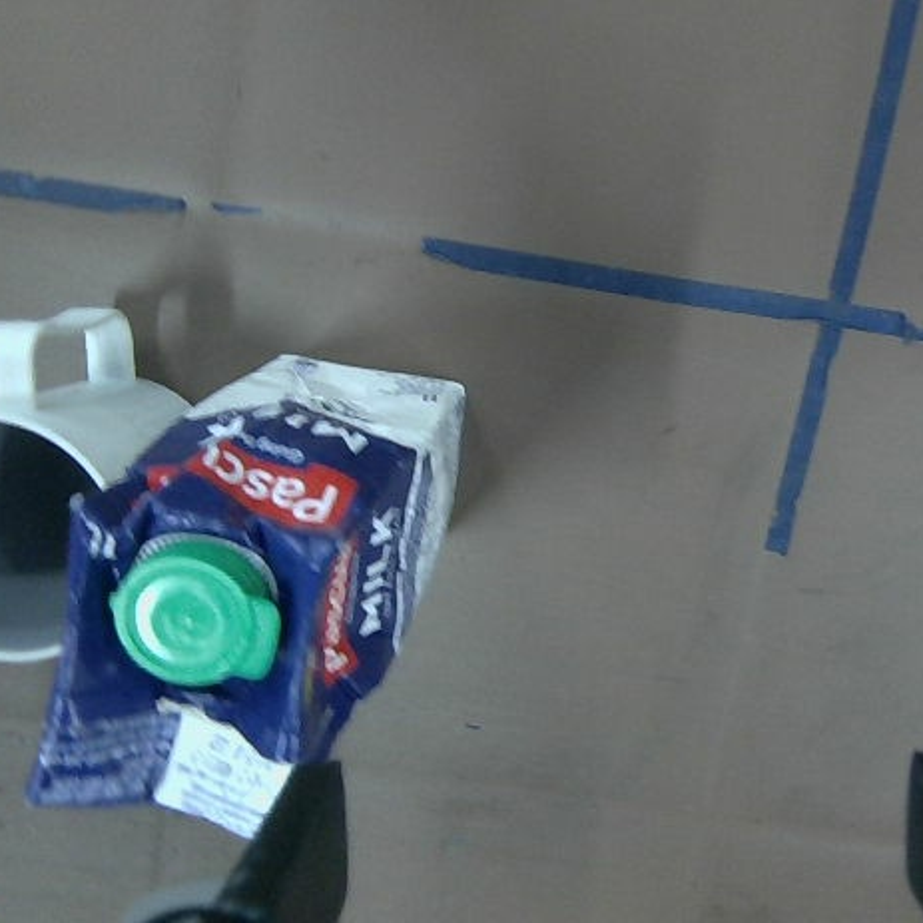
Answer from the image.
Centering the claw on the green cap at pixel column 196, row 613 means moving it 9.1 cm left and 1.7 cm up.
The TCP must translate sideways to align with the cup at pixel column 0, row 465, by 20.9 cm left.
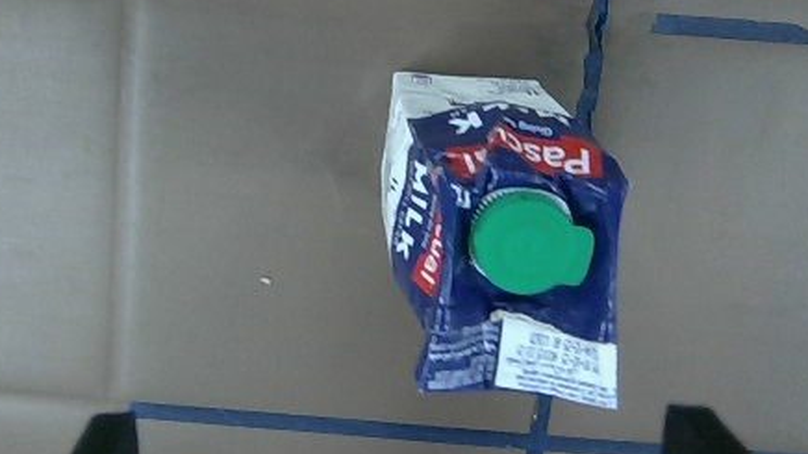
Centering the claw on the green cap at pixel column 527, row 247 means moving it 4.6 cm right and 1.0 cm up.
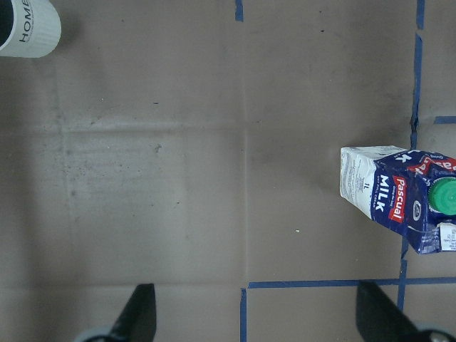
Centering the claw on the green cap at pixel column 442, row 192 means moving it 16.4 cm right and 2.9 cm up.
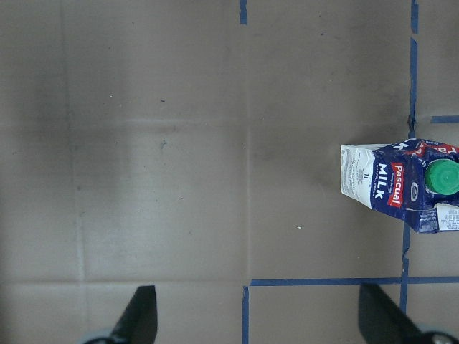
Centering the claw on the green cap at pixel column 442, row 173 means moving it 16.9 cm right and 4.4 cm up.
